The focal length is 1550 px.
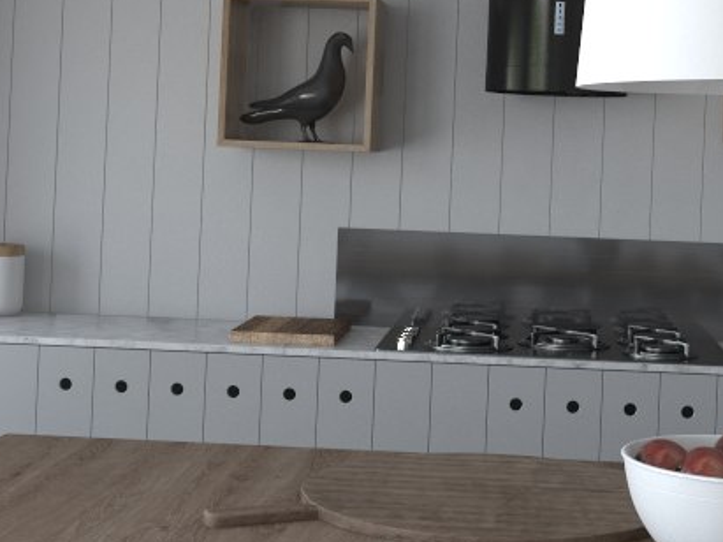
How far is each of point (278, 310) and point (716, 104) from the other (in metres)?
1.48

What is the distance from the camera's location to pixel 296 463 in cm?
276

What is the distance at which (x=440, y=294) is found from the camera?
4770mm

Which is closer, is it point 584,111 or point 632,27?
point 632,27

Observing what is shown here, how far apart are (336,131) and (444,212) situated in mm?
413

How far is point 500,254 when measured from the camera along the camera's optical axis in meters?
4.74

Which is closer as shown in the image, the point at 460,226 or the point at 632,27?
the point at 632,27

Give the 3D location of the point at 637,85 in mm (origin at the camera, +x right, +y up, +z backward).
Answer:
(338, 227, -1878)

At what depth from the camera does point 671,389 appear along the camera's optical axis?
13.6 feet

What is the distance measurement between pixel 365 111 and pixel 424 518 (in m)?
2.30

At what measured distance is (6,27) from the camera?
4.85m

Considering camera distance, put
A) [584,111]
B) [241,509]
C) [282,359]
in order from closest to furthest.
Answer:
[241,509] < [282,359] < [584,111]

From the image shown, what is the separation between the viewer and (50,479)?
259 centimetres

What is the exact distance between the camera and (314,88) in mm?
4561

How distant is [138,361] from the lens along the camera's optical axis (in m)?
4.30

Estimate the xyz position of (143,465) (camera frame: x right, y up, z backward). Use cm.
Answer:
(-37, -33, -272)

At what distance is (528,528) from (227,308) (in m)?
2.68

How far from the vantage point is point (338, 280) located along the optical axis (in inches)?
189

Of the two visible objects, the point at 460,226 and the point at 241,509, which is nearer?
the point at 241,509

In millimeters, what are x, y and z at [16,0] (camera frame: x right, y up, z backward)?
(-1068, 839, -4848)

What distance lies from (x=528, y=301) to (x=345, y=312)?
1.84 ft

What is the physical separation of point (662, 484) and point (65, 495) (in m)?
0.98

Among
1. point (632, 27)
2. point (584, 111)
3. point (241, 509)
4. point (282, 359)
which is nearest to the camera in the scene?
point (632, 27)
